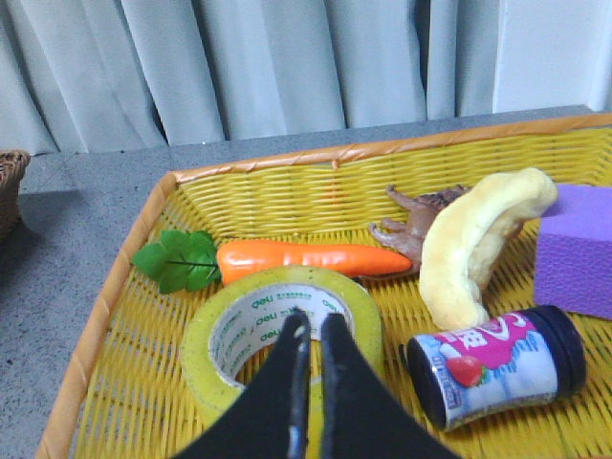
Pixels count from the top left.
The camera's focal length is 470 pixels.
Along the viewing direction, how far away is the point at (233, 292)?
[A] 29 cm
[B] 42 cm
A

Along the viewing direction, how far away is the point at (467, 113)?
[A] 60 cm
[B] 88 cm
A

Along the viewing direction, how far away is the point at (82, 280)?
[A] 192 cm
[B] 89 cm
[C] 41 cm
C

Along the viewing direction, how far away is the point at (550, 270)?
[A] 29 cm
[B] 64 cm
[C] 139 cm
A

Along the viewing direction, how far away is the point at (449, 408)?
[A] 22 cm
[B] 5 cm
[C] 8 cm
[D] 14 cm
A

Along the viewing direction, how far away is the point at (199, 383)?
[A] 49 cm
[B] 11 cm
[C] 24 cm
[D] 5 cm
C

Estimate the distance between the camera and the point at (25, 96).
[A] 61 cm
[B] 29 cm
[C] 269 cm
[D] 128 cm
A

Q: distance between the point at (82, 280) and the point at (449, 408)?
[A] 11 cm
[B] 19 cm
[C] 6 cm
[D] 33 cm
D

